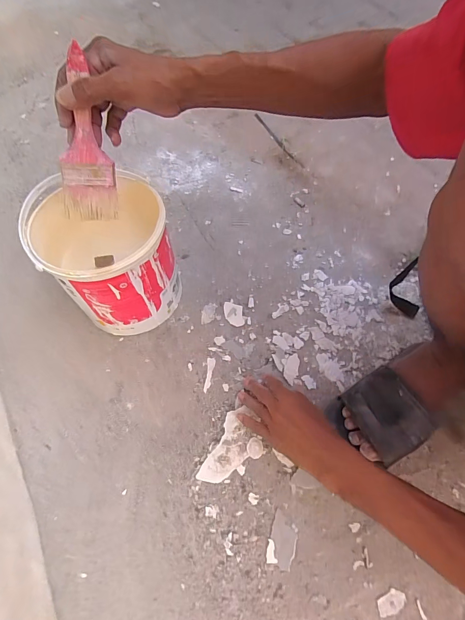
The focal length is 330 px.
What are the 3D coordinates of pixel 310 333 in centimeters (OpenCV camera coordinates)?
(13.0, 4.0, 55.6)

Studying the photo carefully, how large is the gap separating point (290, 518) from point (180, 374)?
0.831 feet

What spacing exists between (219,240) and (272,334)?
227 millimetres

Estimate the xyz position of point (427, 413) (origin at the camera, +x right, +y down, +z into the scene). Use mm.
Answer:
(248, 132, 421)

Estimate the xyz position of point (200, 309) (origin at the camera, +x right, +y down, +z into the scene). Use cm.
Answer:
(-5.7, -0.1, 58.5)

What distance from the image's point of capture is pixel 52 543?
42.1cm

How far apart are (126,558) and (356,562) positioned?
0.928 ft

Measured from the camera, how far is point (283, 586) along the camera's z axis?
395 millimetres

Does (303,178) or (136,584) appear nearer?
(136,584)

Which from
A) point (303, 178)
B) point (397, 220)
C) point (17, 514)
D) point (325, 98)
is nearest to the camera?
point (325, 98)

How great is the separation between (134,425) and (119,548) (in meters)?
0.149

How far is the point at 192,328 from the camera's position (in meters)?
0.567

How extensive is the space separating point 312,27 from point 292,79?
3.594 ft

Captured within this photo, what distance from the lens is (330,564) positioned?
404 millimetres

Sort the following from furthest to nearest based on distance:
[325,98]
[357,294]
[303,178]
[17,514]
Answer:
[303,178]
[357,294]
[17,514]
[325,98]

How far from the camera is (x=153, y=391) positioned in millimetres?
518

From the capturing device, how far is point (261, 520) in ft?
1.416

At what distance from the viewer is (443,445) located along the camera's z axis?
18.98 inches

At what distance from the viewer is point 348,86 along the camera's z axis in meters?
0.351

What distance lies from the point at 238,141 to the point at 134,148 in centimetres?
26.1

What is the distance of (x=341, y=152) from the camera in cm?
77.2

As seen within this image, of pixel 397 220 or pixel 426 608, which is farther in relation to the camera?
pixel 397 220

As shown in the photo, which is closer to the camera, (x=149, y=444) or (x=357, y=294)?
(x=149, y=444)
